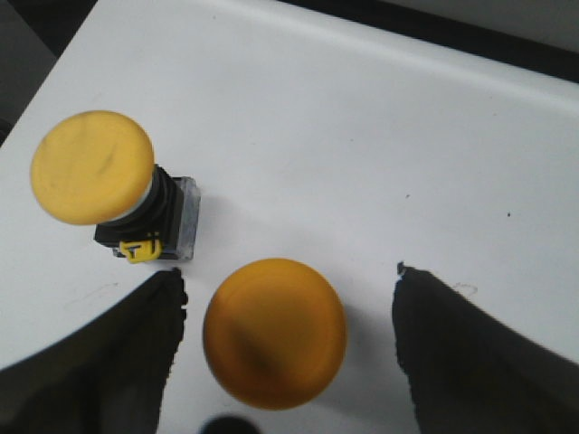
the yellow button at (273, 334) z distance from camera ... 11.6cm
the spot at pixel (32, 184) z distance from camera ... 13.7cm
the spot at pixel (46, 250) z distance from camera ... 20.6cm
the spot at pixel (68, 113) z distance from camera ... 23.1cm
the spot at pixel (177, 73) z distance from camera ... 23.5cm
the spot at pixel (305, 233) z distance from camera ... 20.2cm
